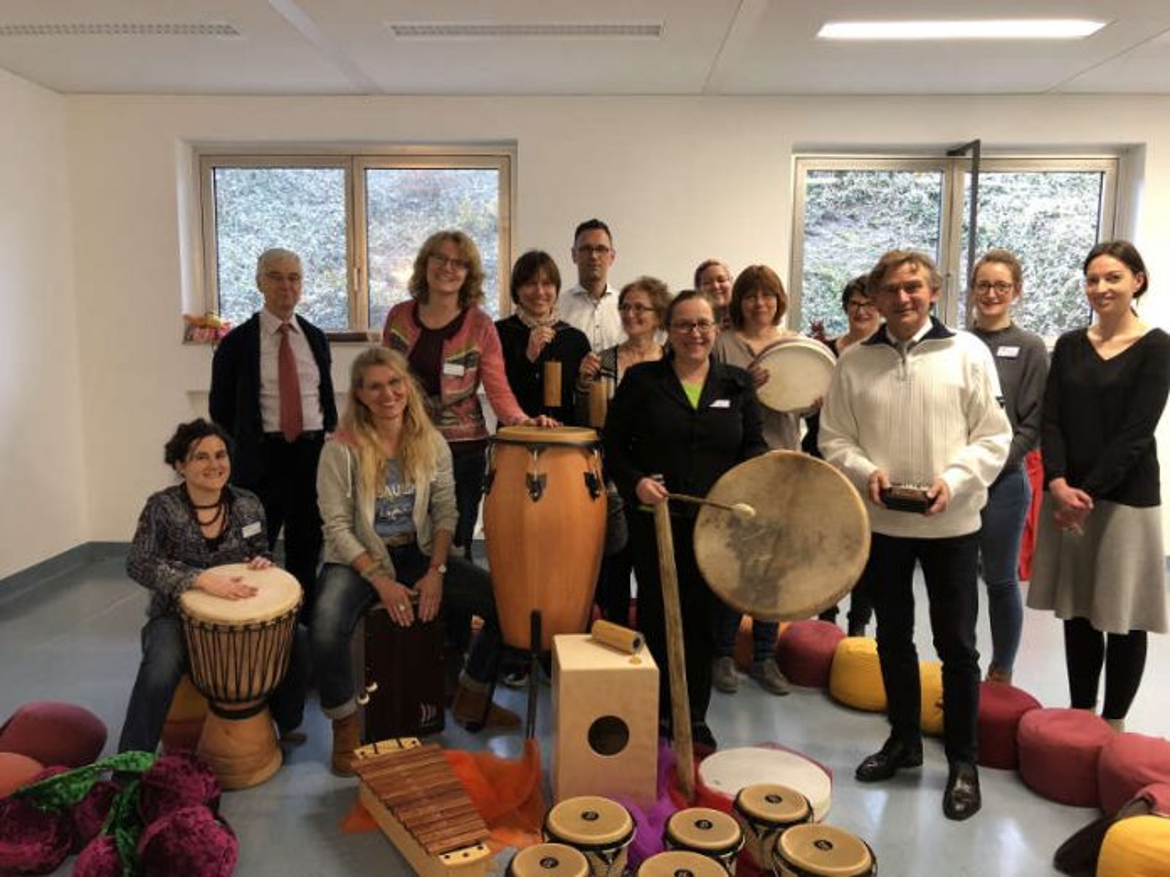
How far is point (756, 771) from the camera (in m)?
2.42
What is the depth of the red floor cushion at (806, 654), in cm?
326.6
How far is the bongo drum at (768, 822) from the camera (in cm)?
199.1
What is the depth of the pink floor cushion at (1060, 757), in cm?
246.9
